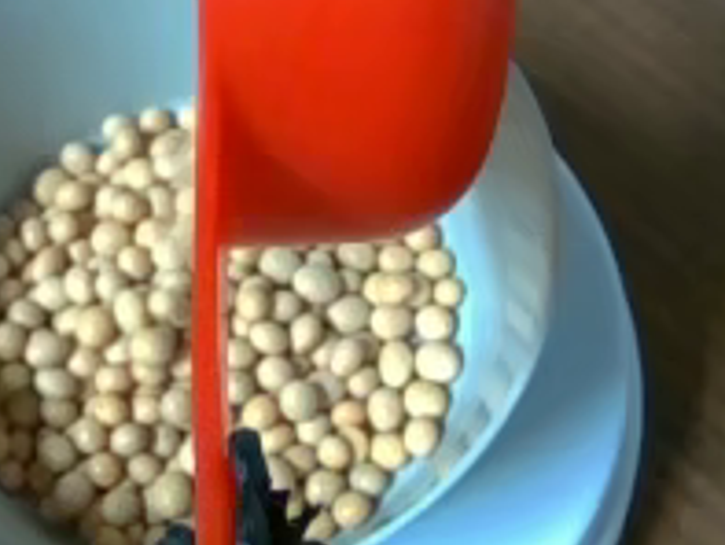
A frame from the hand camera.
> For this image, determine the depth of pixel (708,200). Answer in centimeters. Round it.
roughly 27 cm
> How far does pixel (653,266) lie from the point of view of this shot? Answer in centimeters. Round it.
roughly 27 cm
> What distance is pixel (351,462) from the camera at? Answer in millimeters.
roughly 206 mm
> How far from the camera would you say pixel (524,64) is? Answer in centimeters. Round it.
roughly 29 cm
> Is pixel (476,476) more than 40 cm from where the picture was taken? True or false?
false
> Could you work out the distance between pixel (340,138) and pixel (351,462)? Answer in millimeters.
roughly 100 mm
